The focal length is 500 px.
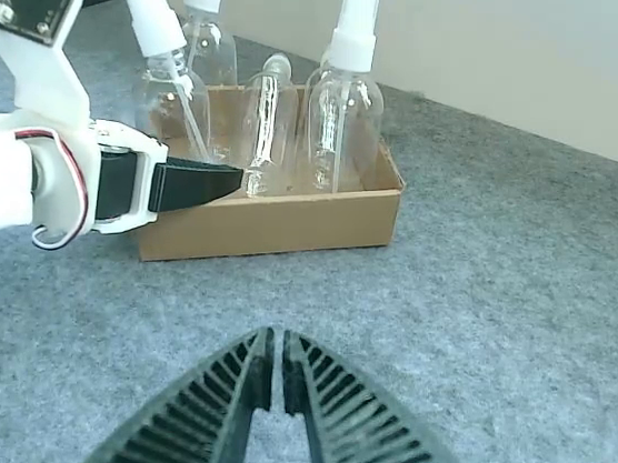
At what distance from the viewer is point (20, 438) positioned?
8.11 inches

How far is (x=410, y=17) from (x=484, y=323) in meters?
0.311

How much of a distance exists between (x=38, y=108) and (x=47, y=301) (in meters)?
0.106

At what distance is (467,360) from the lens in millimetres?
248

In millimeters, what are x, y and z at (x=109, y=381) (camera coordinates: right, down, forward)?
(-91, 69, 229)

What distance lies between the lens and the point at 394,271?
11.60 inches

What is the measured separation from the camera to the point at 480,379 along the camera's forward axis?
9.42 inches

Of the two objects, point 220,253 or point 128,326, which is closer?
point 128,326

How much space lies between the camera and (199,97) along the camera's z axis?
0.916ft

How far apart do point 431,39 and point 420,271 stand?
25.9 cm

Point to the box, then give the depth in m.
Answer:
(277, 224), 0.285 m

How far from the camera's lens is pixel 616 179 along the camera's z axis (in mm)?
385

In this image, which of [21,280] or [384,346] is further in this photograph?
[21,280]

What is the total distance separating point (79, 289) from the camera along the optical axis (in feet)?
0.893

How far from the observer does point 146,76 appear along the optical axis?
0.863ft

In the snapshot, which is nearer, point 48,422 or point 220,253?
point 48,422

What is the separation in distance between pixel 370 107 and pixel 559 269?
0.495 ft

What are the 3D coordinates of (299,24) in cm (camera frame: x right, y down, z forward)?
(-1.0, -21.8, 53.8)
